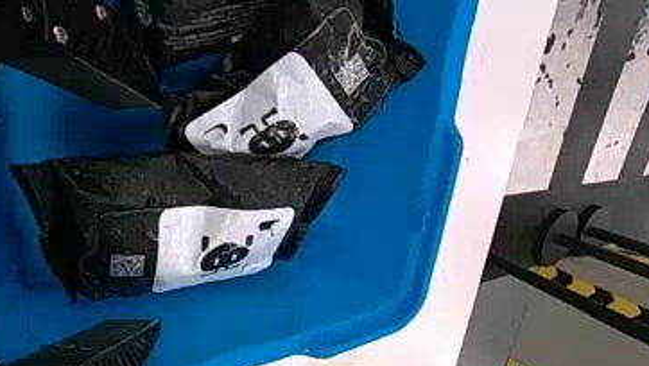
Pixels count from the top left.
The object referred to as the black packet at (x=158, y=223) is roughly 12.2 centimetres long.
The black packet at (x=158, y=223) has a depth from the camera of 16.6 centimetres.
